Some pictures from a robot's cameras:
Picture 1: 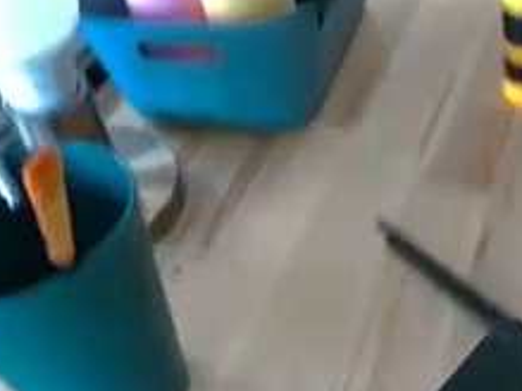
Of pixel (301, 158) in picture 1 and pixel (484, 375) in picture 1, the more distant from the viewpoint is pixel (301, 158) in picture 1.
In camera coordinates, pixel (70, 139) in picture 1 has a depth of 40 cm.
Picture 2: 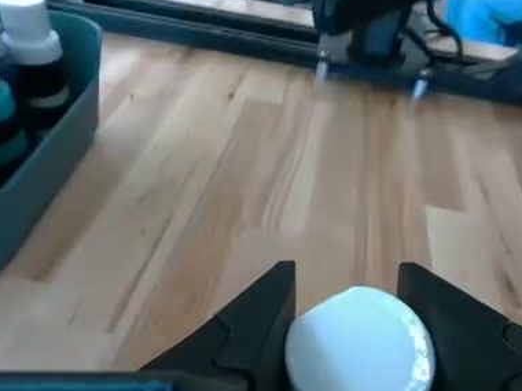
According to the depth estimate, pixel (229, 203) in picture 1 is 44 cm from the camera.
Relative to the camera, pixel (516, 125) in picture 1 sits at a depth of 43 cm.
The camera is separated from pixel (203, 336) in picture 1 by 37 cm.
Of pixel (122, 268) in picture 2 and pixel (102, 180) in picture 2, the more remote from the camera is pixel (102, 180) in picture 2.
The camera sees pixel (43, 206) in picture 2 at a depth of 29 cm.
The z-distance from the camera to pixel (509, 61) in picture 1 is 44 cm.
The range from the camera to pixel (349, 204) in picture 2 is 33 cm.
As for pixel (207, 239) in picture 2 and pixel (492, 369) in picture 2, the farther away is pixel (207, 239) in picture 2.
